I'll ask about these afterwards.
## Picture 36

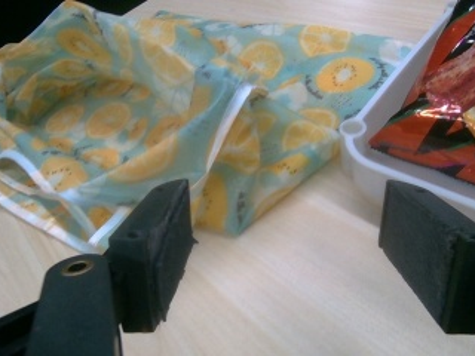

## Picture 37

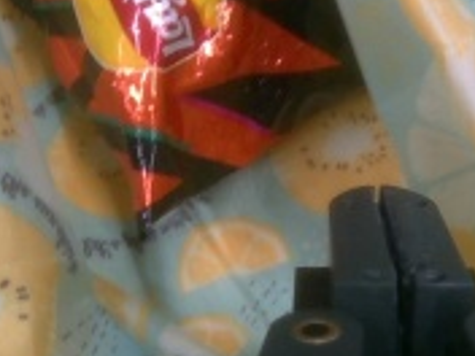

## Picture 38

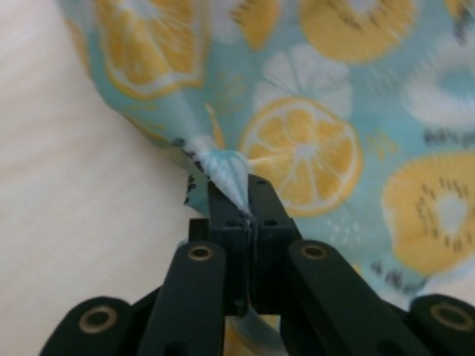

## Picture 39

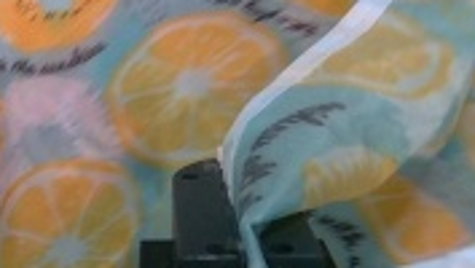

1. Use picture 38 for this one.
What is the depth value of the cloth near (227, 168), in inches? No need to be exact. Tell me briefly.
I'd estimate 4 inches.
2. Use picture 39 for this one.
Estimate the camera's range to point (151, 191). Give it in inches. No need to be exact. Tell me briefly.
6 inches, roughly.
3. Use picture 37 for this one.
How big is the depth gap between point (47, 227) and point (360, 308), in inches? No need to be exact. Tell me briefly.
About 4 inches.
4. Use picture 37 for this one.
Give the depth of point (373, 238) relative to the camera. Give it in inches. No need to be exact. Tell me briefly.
That's 3 inches.
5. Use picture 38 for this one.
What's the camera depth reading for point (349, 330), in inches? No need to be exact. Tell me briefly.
The camera is 2 inches from point (349, 330).
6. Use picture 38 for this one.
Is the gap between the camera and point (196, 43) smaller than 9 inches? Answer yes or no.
Yes
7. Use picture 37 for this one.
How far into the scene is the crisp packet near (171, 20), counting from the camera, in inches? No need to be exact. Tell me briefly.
Close to 6 inches.
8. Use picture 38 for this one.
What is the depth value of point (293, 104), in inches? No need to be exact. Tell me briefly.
The depth is 5 inches.
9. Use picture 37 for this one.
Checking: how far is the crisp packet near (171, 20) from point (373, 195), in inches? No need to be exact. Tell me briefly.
About 3 inches, straight-line.
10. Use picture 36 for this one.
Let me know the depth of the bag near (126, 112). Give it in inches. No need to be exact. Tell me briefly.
The bag near (126, 112) sits about 14 inches away.
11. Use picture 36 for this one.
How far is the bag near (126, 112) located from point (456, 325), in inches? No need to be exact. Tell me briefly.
13 inches or so.
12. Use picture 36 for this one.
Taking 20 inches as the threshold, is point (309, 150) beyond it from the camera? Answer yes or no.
No
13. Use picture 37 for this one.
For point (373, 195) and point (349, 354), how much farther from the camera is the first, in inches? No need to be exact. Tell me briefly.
2 inches behind.
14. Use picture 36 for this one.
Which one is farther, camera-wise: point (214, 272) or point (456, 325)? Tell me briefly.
Point (214, 272), it's more distant.
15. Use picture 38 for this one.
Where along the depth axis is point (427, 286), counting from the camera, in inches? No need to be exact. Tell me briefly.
It's 5 inches away.
